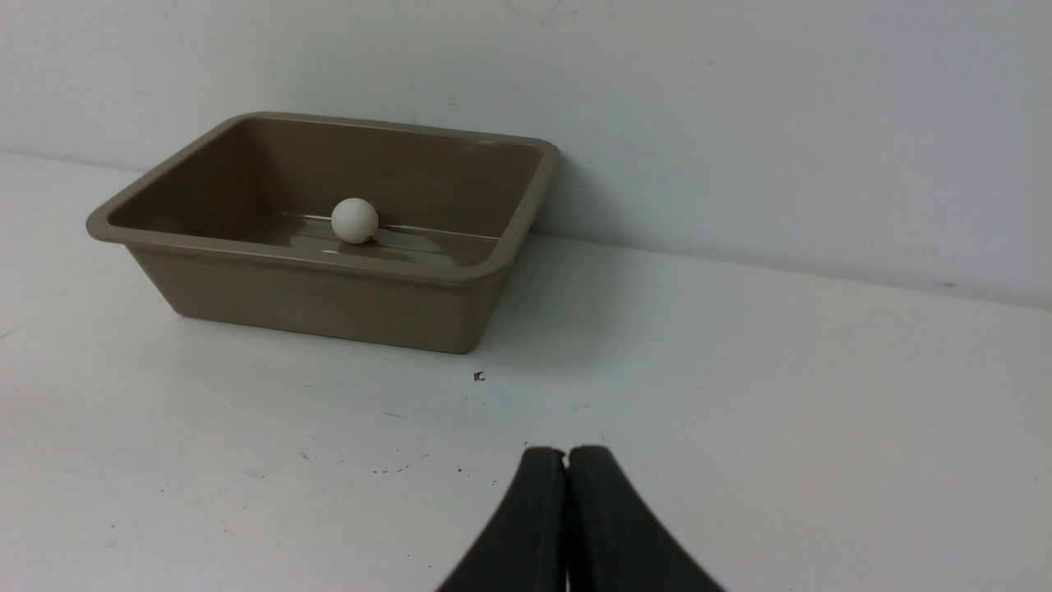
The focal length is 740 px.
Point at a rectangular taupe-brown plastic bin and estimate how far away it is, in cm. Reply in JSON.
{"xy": [359, 298], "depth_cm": 51.4}
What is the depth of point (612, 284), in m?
0.623
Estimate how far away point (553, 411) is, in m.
0.502
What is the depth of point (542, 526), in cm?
8.9
